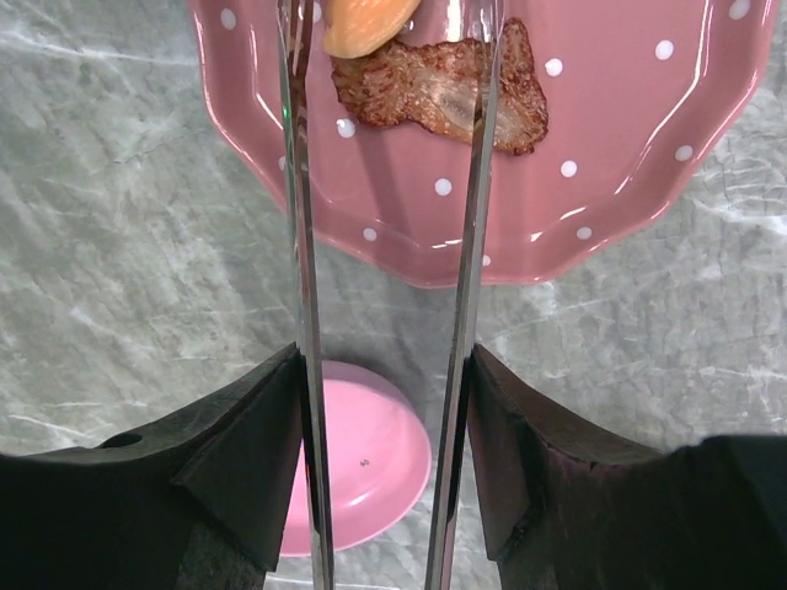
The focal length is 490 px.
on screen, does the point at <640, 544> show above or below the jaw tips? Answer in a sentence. In the photo, the point at <640, 544> is below the jaw tips.
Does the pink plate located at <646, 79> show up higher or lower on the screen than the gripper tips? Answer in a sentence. The pink plate located at <646, 79> is higher in the picture.
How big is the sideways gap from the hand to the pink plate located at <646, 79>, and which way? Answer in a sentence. The lateral shift required before the jaws line up with the pink plate located at <646, 79> is 9.5 cm to the right.
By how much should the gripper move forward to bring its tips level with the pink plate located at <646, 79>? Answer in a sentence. The fingertips would draw even with the pink plate located at <646, 79> after a forward move of 9.4 cm.
